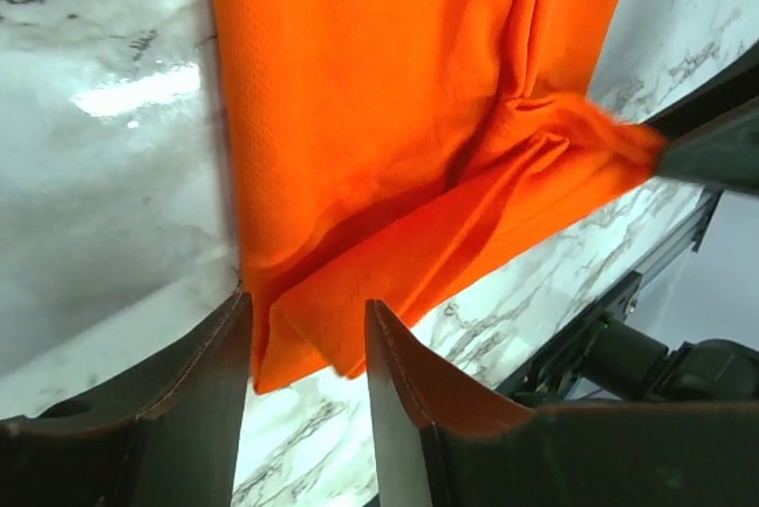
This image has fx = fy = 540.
Determine the axial distance between the fingertips and the cloth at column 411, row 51. Use a full sentence.
The approach-axis offset between the TCP and the cloth is 76 mm.
Would you need to slide right to line up with the cloth?
Yes.
